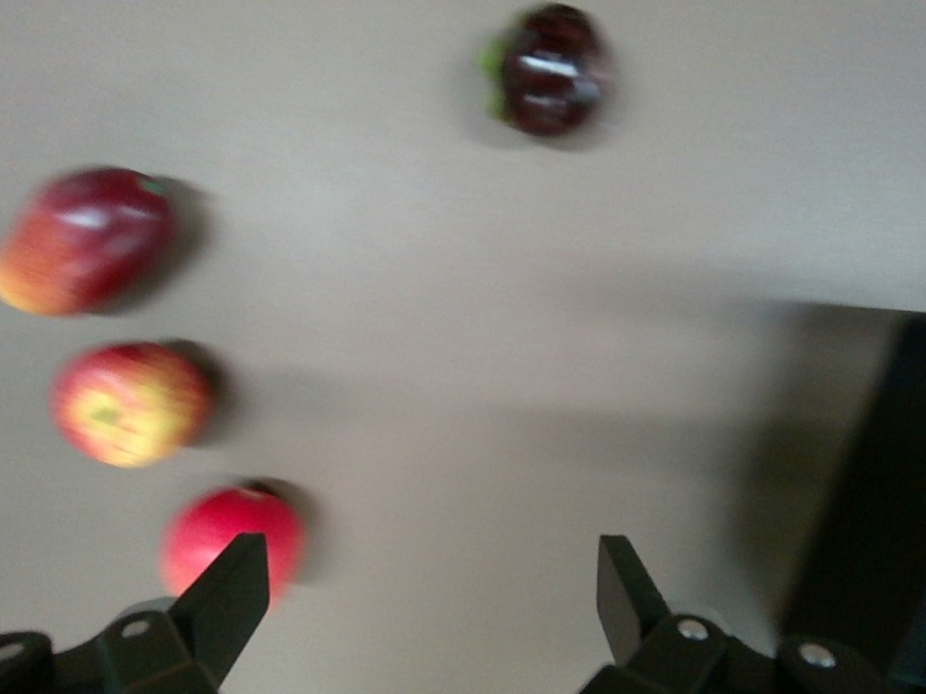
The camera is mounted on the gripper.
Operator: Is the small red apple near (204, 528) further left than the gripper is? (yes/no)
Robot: yes
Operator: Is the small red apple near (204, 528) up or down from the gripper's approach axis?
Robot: down
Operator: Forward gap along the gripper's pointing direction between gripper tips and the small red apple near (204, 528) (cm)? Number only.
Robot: 15.6
